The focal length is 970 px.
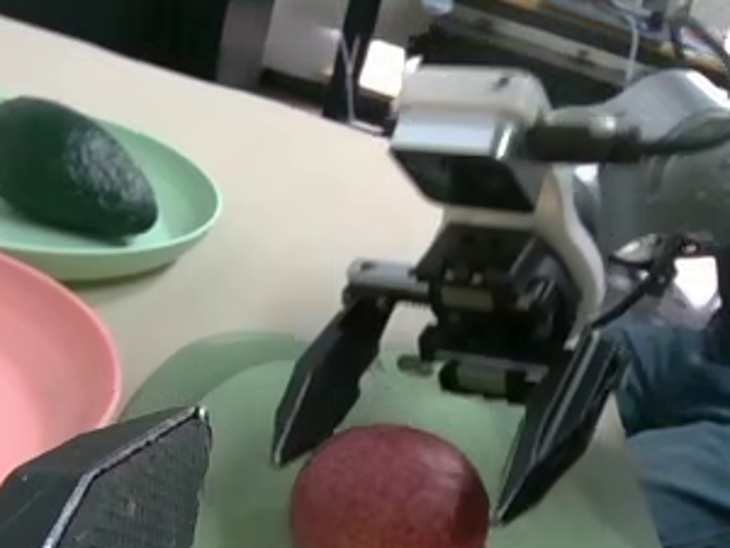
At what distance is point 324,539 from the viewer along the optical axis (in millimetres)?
261

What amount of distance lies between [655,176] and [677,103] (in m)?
0.030

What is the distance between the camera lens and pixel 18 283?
1.236 ft

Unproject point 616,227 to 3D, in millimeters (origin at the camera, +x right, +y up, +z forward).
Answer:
(103, 19, 384)

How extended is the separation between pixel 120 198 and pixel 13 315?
108 mm

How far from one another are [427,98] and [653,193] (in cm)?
13.2

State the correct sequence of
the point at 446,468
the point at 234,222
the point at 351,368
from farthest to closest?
1. the point at 234,222
2. the point at 351,368
3. the point at 446,468

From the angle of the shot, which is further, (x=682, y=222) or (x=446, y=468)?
(x=682, y=222)

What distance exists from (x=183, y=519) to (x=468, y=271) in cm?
23.4

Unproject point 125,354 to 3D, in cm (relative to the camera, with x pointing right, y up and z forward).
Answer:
(-9.2, -3.2, 38.1)

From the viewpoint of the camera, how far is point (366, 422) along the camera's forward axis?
0.375 metres

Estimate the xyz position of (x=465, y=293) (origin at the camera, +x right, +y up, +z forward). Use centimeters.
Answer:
(3.5, -0.7, 32.6)

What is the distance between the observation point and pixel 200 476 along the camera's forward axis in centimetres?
10.3

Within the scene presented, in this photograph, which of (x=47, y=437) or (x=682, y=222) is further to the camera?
(x=682, y=222)

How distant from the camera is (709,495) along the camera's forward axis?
86.5 cm

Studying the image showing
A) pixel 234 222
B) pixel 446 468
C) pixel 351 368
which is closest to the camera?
pixel 446 468

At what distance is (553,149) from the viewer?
0.285 metres

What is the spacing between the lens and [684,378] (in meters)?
0.963

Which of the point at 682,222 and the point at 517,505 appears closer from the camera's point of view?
the point at 517,505

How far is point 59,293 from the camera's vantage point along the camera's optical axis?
0.370 meters

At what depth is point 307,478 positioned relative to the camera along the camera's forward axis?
0.269 metres

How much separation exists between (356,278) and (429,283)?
0.095 ft
